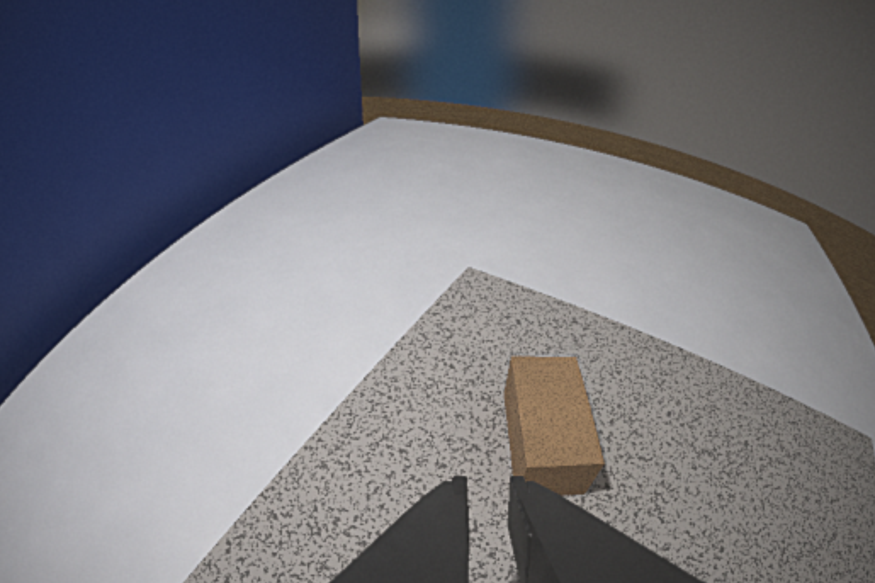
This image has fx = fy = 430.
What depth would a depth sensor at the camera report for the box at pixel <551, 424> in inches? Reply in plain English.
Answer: Approximately 9.1 in.
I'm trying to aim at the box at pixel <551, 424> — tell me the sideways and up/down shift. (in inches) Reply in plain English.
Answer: The move is 1.6 in right and 0.2 in up.
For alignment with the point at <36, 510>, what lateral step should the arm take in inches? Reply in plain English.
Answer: It comes to 12.5 in left.
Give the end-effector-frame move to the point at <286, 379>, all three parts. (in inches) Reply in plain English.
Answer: You'd move 5.4 in left, 0.8 in up and 6.3 in forward.
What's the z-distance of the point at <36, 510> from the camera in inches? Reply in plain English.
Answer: Its depth is about 8.0 in.
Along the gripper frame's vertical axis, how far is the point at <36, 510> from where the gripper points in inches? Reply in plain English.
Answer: Move 2.8 in down.
